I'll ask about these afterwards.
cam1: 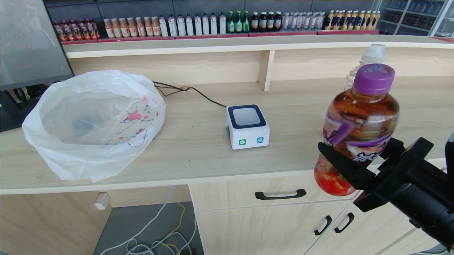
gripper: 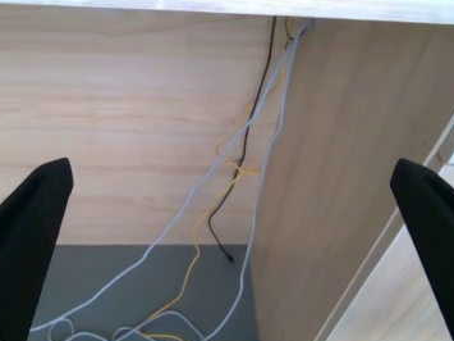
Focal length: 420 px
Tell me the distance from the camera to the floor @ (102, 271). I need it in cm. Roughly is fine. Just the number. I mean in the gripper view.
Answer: 121
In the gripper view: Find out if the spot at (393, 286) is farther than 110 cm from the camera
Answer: No.
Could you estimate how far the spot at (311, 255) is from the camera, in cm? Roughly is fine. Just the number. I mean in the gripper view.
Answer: 75
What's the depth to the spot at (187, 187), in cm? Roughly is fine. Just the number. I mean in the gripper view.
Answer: 112
